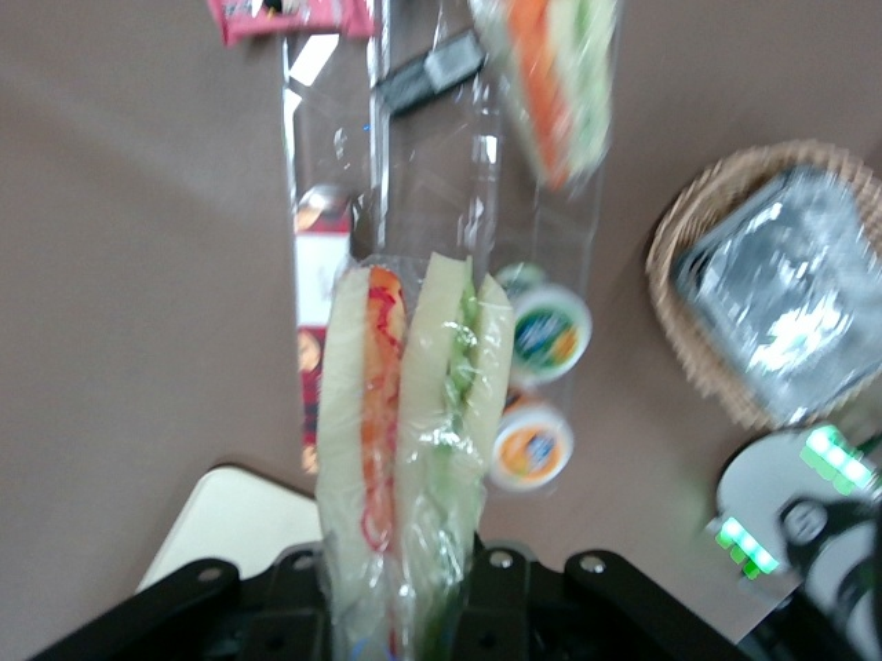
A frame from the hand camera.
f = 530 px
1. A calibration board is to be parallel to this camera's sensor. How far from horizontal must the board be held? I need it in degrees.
approx. 21°
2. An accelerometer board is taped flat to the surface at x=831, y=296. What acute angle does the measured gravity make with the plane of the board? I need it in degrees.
approx. 86°
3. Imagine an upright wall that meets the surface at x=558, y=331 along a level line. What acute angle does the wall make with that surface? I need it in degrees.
approx. 88°
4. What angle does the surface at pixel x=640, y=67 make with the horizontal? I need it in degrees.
approx. 0°
